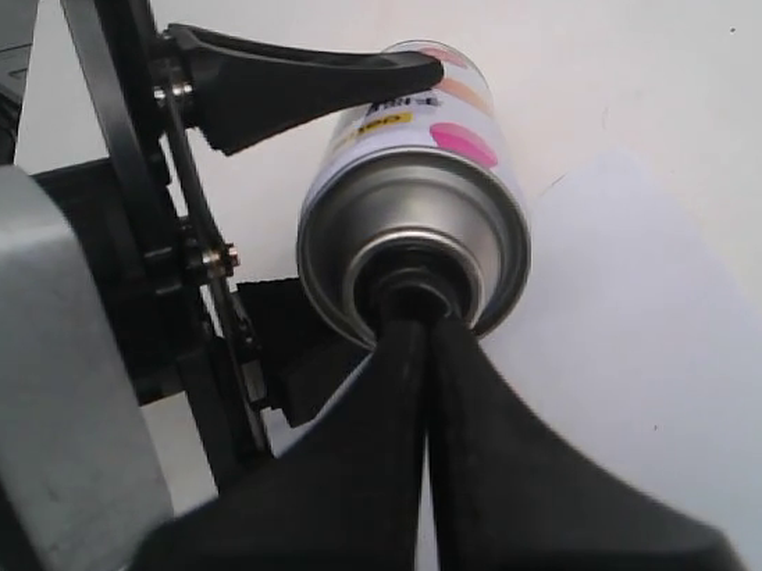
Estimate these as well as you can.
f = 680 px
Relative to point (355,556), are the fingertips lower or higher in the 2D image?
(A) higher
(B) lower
A
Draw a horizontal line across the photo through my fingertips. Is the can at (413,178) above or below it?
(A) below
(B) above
B
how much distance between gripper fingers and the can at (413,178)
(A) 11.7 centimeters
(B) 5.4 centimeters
B
